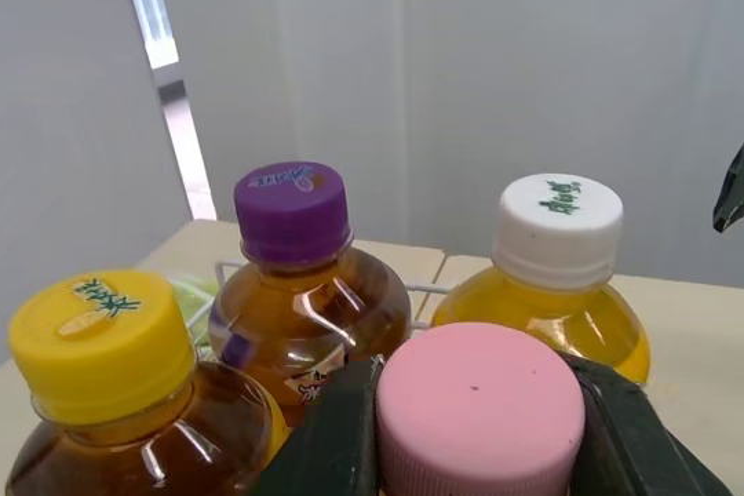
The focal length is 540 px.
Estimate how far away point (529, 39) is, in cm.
79.8
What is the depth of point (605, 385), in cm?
7.9
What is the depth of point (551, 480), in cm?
7.3
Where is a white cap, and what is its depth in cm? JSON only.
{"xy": [560, 226], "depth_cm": 11.9}
